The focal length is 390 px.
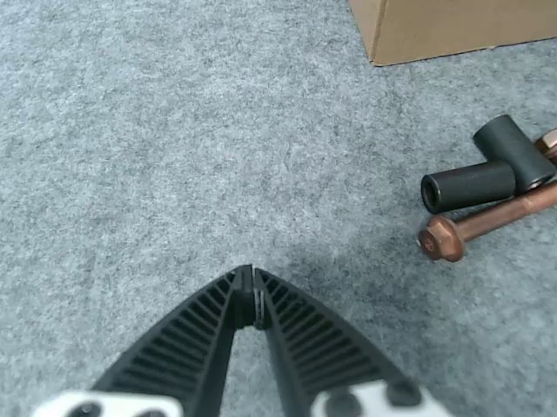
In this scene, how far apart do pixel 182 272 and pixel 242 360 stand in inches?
1.84

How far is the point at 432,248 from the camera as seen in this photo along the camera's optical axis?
16.5cm

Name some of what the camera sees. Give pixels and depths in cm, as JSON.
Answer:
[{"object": "sleeves", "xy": [470, 185], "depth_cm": 16.7}, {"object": "bolt", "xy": [487, 222], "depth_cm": 16.6}]

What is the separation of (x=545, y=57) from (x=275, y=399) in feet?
0.732

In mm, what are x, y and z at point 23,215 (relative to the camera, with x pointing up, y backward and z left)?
(-3, -192, 123)

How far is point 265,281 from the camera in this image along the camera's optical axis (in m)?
0.120

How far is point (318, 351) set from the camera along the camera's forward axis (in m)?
0.088

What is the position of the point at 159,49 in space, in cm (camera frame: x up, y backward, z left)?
(9.3, -23.1, 6.9)

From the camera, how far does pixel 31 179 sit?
0.655 feet

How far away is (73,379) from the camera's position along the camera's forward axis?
160 mm

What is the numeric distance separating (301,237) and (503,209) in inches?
3.43

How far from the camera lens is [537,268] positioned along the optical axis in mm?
168

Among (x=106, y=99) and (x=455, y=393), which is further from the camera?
(x=106, y=99)

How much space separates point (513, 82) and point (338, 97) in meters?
0.093

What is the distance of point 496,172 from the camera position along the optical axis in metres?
0.168

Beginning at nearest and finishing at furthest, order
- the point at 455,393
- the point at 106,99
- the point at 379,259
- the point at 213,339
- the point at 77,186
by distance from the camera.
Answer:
the point at 213,339 < the point at 455,393 < the point at 379,259 < the point at 77,186 < the point at 106,99

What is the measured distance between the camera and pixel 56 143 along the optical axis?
0.681ft

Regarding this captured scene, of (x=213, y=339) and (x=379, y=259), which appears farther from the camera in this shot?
(x=379, y=259)
